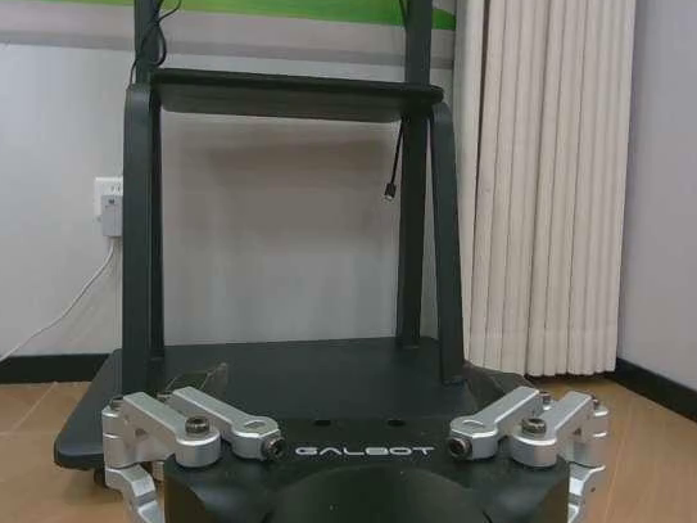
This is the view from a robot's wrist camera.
Do you think pixel (544, 347) or pixel (71, 404) is closer to the camera?
[A] pixel (71, 404) [B] pixel (544, 347)
Answer:
A
If I drew a straight line from pixel (311, 174) to pixel (276, 18), how long would it be?
[A] 331 millimeters [B] 55 millimeters [C] 100 millimeters [D] 182 millimeters
Answer:
A
I want to know how far pixel (582, 134) is from the camera.
[A] 268 millimeters [B] 1062 millimeters [C] 671 millimeters [D] 424 millimeters
Answer:
B
From this vantage point, how far off is pixel (276, 18)?
[A] 3114 millimeters [B] 1044 millimeters [C] 1803 millimeters [D] 604 millimeters
Answer:
B
Tell me the distance between the camera and pixel (458, 55).
[A] 1656 millimeters [B] 1047 millimeters
Answer:
B
